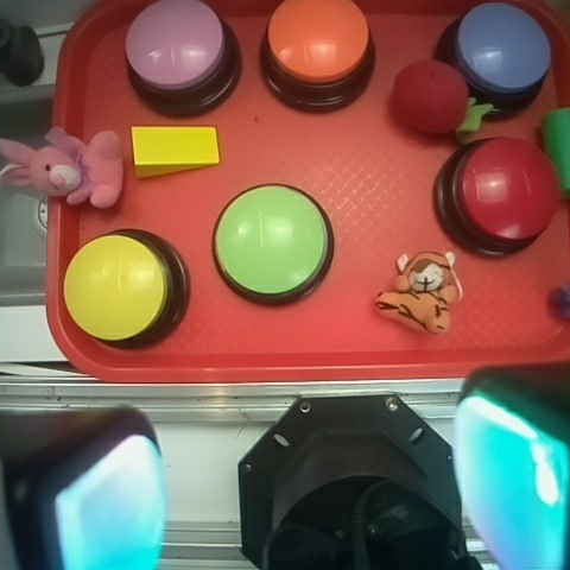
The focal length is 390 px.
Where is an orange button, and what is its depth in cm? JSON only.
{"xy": [317, 44], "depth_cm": 26.1}
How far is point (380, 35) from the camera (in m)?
0.297
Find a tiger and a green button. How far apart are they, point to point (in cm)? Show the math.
Tiger: pixel (420, 292), depth ≈ 26.5 cm
Green button: pixel (272, 241), depth ≈ 25.3 cm
Difference in the image plane ≈ 10.5 cm
Depth difference = 26.5 − 25.3 = 1.2 cm
Distance = √(difference in the image plane² + depth difference²) = √(10.5² + 1.2²) = 10.6 cm
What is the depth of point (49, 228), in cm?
27.5
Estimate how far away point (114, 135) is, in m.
0.272
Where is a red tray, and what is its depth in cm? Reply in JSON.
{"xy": [344, 352], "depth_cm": 28.8}
